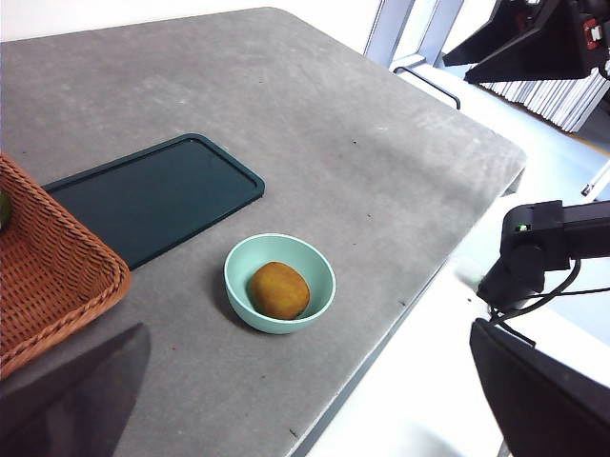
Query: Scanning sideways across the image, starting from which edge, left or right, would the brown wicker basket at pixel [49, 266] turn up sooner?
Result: Left.
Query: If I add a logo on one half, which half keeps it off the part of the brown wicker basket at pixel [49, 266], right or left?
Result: Right.
